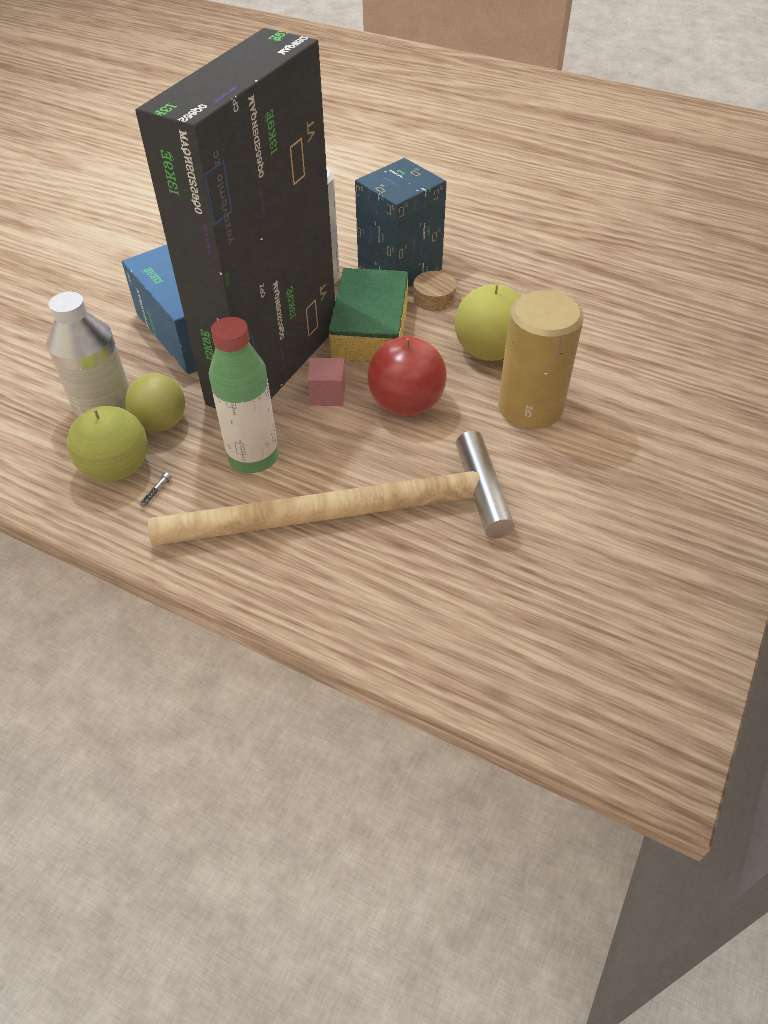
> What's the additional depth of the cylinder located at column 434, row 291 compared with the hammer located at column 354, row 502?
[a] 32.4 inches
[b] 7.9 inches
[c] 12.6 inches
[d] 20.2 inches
[b]
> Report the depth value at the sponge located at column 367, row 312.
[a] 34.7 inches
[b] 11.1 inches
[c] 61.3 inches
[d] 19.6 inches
[a]
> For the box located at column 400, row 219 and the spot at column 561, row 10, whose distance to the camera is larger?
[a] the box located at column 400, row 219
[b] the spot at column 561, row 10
[b]
